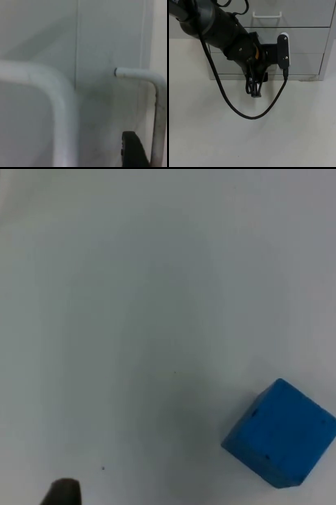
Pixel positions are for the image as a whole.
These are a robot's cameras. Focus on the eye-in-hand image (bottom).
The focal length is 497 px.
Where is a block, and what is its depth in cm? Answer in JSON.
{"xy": [281, 431], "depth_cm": 31.0}
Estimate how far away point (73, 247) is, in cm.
40.7
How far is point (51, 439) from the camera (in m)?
0.365
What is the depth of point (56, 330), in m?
0.388
